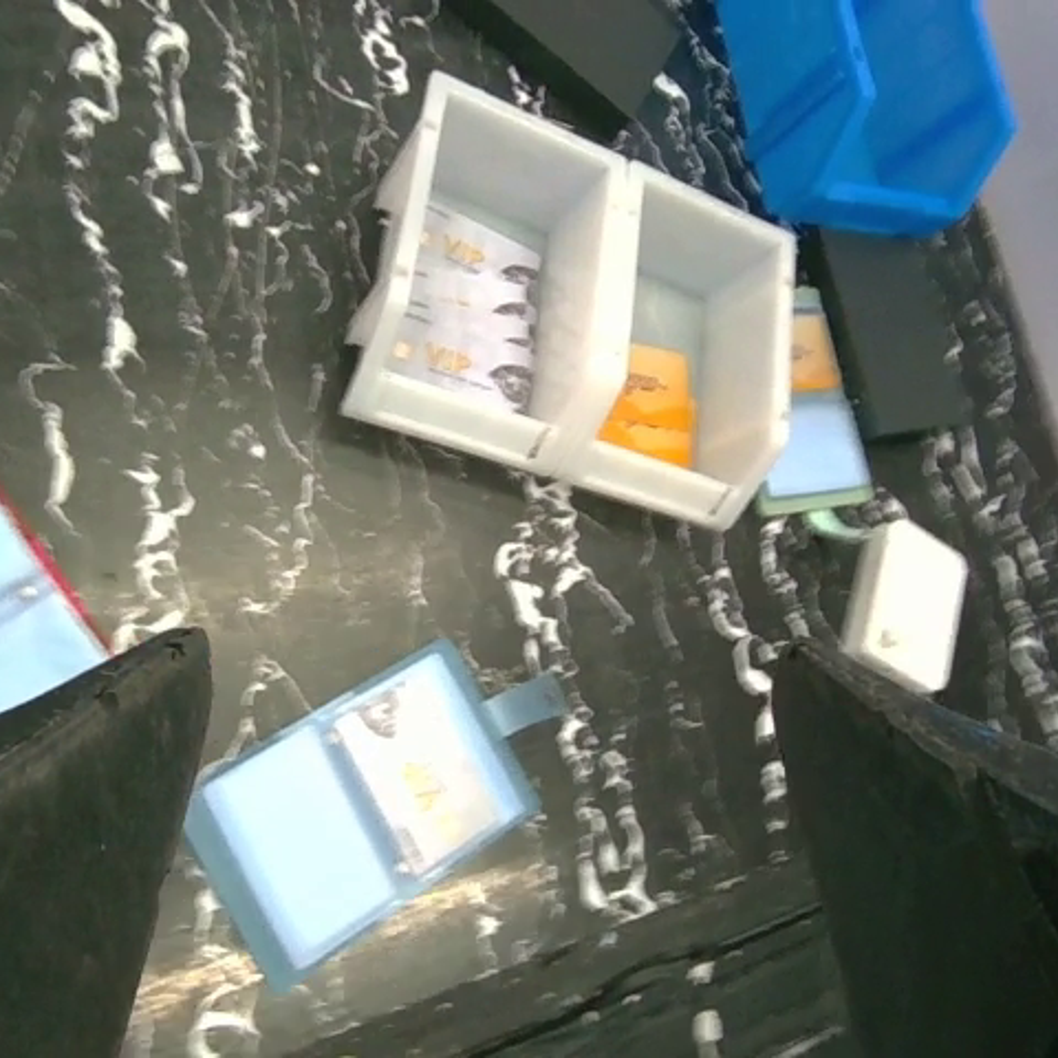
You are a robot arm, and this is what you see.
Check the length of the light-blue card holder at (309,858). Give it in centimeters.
~19.1 centimeters.
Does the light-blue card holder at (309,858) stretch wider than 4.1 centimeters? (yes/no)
Yes.
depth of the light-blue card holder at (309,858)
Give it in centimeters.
~44.3 centimeters.
